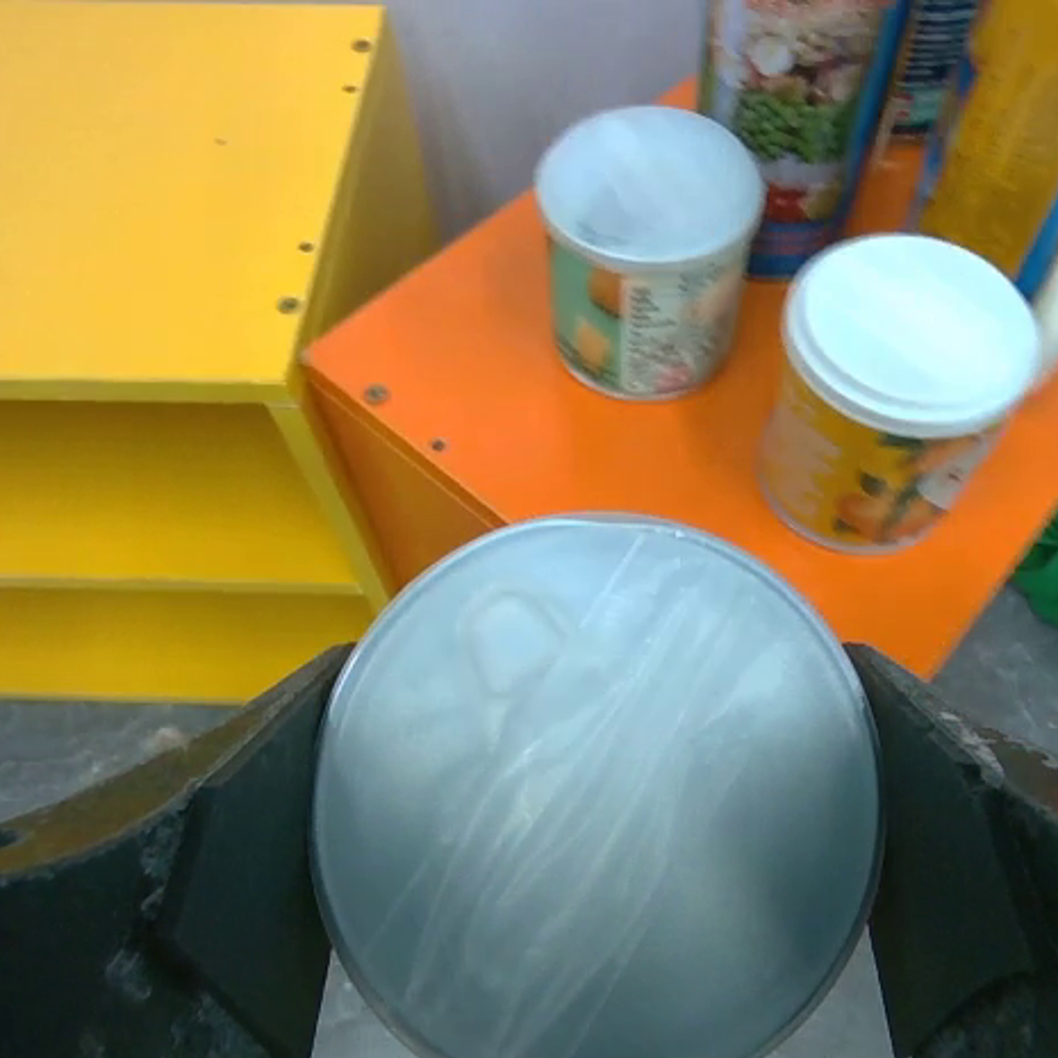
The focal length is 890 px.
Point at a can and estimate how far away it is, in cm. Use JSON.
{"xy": [895, 399], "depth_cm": 22.2}
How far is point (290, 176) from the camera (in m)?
0.368
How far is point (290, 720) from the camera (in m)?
0.108
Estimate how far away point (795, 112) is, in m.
0.278
